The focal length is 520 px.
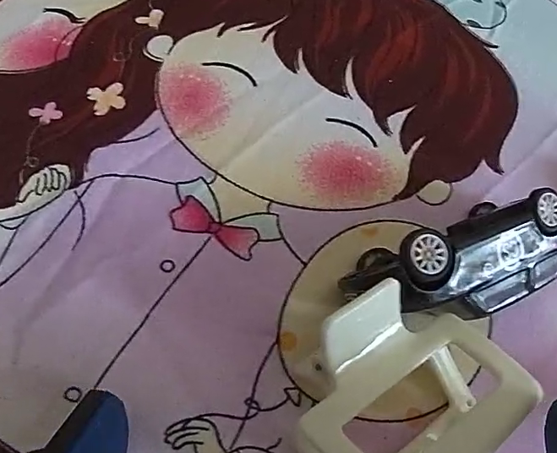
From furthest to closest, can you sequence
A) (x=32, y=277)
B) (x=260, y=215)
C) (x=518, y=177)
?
(x=518, y=177)
(x=260, y=215)
(x=32, y=277)

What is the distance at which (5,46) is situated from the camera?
166 millimetres

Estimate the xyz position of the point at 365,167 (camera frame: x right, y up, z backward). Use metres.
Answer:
(0.028, 0.019, -0.165)

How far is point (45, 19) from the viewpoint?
174 mm

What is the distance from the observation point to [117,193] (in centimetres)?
14.8

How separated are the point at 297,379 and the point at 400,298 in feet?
0.12

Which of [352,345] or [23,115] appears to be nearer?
[352,345]

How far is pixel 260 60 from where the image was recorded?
7.08 inches

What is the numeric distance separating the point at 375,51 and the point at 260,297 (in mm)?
112

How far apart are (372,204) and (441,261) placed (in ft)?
0.14

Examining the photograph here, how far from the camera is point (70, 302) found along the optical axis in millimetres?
129

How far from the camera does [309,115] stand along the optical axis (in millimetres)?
171

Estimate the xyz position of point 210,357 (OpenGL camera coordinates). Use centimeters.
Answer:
(-1.8, -3.3, -12.9)

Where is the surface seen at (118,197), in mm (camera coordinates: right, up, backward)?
(-47, 9, -148)

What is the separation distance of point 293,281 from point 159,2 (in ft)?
0.40

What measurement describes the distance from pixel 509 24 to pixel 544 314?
0.16 meters

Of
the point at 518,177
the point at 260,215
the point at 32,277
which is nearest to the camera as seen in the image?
the point at 32,277

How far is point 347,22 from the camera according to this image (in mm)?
200

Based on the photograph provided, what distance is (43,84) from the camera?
0.16 metres

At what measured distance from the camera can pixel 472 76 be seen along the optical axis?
199 millimetres

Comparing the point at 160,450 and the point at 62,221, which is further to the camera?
the point at 62,221

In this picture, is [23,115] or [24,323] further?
[23,115]
